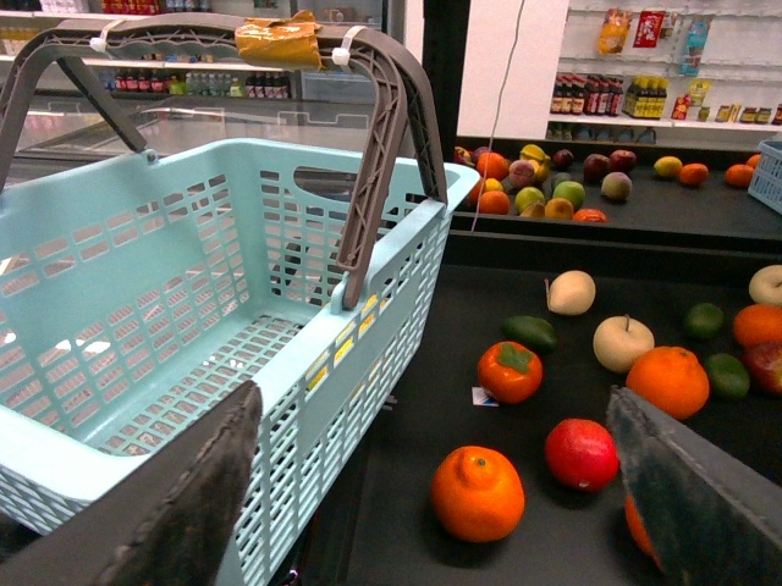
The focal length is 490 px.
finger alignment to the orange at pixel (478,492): right: 7.6 centimeters and down: 32.5 centimeters
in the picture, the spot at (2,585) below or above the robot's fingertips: below
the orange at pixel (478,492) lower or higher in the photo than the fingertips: lower
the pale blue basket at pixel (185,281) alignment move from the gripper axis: left: 20.8 centimeters and down: 15.4 centimeters
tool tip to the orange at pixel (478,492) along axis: 23.2 centimeters
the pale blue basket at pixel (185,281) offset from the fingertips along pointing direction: 34.1 centimeters
